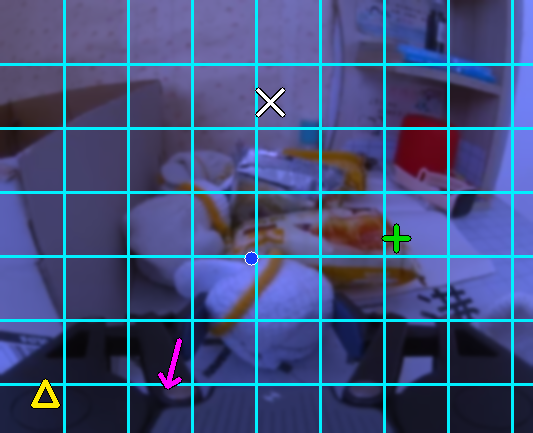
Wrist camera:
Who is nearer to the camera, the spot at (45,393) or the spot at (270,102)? The spot at (45,393).
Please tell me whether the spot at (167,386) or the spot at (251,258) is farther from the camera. The spot at (251,258).
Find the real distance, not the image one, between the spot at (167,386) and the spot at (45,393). 29 millimeters.
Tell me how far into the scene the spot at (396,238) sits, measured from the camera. 179 millimeters.
